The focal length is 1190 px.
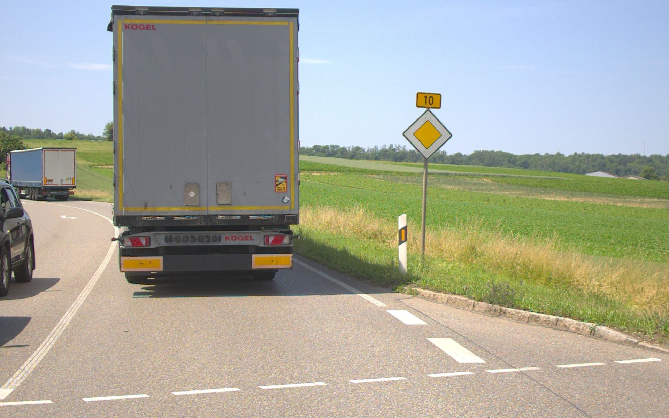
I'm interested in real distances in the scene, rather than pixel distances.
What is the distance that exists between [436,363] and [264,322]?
3621mm

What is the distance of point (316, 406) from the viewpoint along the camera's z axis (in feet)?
28.4

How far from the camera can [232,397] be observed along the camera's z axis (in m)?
8.84

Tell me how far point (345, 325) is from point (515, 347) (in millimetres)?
2390

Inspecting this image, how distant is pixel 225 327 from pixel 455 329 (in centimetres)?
254

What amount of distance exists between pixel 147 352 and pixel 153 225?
15.0 feet

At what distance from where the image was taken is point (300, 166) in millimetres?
15795

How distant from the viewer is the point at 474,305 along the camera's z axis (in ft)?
48.2

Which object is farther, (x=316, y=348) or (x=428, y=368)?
(x=316, y=348)

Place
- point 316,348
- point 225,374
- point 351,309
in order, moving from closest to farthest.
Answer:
point 225,374 → point 316,348 → point 351,309

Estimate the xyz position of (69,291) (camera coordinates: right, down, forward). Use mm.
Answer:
(-3913, 1283, 17763)

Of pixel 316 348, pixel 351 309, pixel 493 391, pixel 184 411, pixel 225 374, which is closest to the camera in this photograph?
pixel 184 411

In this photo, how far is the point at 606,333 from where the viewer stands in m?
12.0

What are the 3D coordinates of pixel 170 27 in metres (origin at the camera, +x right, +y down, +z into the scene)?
(-2.13, -2.32, 15.73)

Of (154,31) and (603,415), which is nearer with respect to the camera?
(603,415)

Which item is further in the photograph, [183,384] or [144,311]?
[144,311]

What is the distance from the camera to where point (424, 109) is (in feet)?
61.9

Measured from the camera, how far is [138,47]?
15693mm

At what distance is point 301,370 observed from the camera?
10.3 meters

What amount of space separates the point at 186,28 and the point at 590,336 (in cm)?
683

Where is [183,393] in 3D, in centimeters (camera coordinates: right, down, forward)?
(-113, 142, 906)

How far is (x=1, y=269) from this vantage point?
13565 millimetres

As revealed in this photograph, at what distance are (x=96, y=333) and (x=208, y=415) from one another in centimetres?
466
